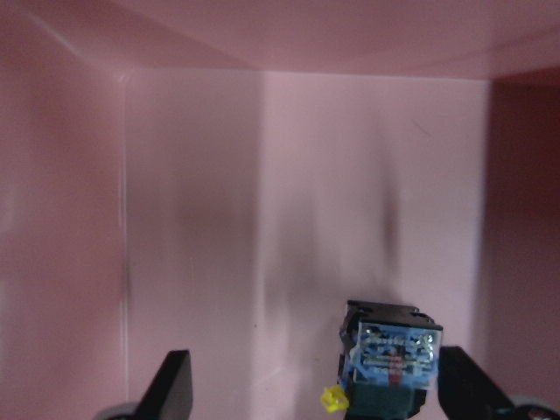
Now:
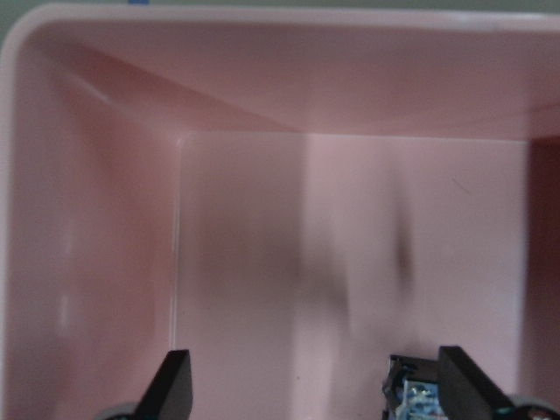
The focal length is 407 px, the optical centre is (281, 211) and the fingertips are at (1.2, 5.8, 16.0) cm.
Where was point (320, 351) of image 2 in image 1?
[277, 299]
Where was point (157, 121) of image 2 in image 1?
[99, 57]
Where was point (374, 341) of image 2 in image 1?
[331, 287]
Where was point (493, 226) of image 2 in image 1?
[451, 169]
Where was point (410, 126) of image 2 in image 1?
[370, 62]
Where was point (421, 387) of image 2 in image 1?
[375, 329]
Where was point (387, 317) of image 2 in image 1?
[344, 263]
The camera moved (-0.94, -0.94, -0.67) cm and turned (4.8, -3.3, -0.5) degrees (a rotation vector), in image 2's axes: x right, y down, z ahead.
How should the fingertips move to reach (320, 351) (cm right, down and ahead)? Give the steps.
Match in image 1: (277, 299)
Lens distortion: small
With the camera's turn undone = (277, 299) rotated by (-4.8, 3.3, 0.5) degrees = (300, 336)
Disparity in x = 300 - 320 = -20 px
Pixels from centre = 300 - 281 = 19 px
Depth = (focal length × move right - pixels from centre × move ahead) / disparity = (407 × (-0.94) - 19 × (-0.67)) / (-20) = (-382.58 - (-12.73)) / (-20) = -369.85 / (-20) = 18.5 cm
Right of the camera = (x - centre x) × depth / focal length = (320 - 281) × 18.5 / 407 = 1.8 cm
Down from the camera = (y - centre y) × depth / focal length = (351 - 211) × 18.5 / 407 = 6.4 cm
From the fingertips = (right, down, depth) - fingertips = (1.8, 6.4, 18.5) - (1.2, 5.8, 16.0) = (0.6, 0.6, 2.5) cm
Is that point where the fingertips would close? no
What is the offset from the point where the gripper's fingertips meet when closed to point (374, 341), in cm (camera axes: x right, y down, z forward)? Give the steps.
Match in image 1: (331, 287)
Lens distortion: small
With the camera's turn undone = (331, 287) rotated by (-4.8, 3.3, 0.5) degrees = (355, 324)
Disparity in x = 355 - 374 = -19 px
Pixels from centre = 355 - 281 = 74 px
Depth = (focal length × move right - pixels from centre × move ahead) / disparity = (407 × (-0.94) - 74 × (-0.67)) / (-19) = (-382.58 - (-49.58)) / (-19) = -333 / (-19) = 17.5 cm
Right of the camera = (x - centre x) × depth / focal length = (374 - 281) × 17.5 / 407 = 4.0 cm
Down from the camera = (y - centre y) × depth / focal length = (341 - 211) × 17.5 / 407 = 5.6 cm
From the fingertips = (right, down, depth) - fingertips = (4.0, 5.6, 17.5) - (1.2, 5.8, 16.0) = (2.8, -0.2, 1.5) cm
Is that point where the fingertips would close? maybe
